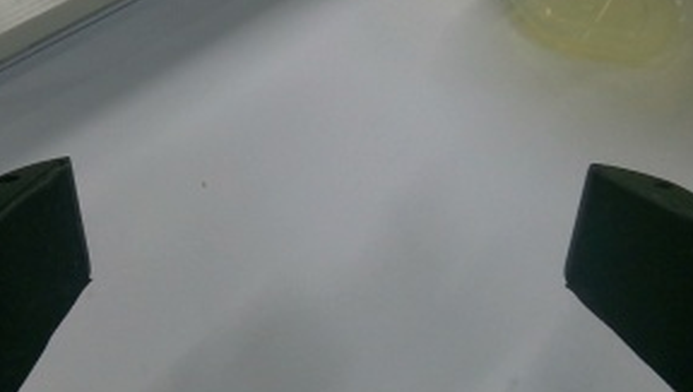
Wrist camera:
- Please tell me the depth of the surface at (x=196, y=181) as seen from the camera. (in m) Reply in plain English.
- About 0.164 m.
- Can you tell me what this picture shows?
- Two dark gripper fingers are held open over a mostly bare, pale surface, with part of a see-through yellowish object at the top right and a white edge at the top left.
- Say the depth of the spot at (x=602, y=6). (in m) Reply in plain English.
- 0.222 m from the camera.
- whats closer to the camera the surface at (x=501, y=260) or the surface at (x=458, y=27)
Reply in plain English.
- The surface at (x=501, y=260) sits closer.
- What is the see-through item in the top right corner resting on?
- A plain pale surface
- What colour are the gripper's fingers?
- Black, or very dark
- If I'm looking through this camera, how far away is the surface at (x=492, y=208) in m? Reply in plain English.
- I'd estimate 0.172 m.
